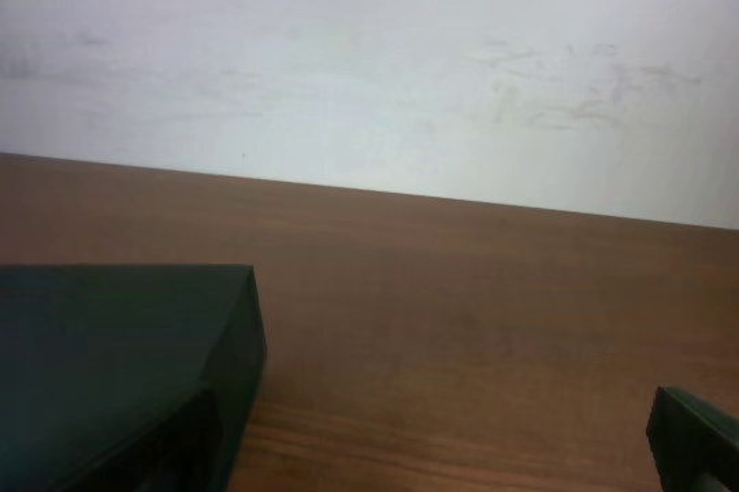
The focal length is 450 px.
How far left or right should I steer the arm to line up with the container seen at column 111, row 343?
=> Roughly 0.165 meters to the left.
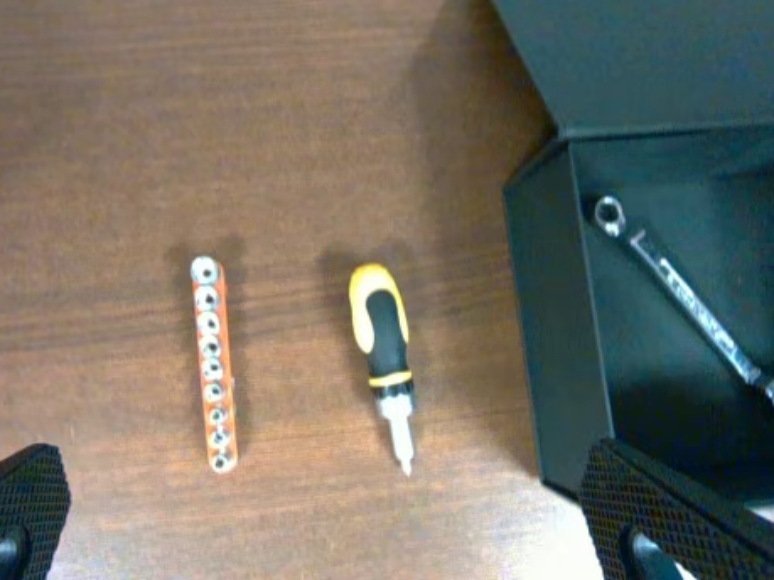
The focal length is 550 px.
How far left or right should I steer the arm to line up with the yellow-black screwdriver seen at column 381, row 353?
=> Roughly 0.030 meters to the right.
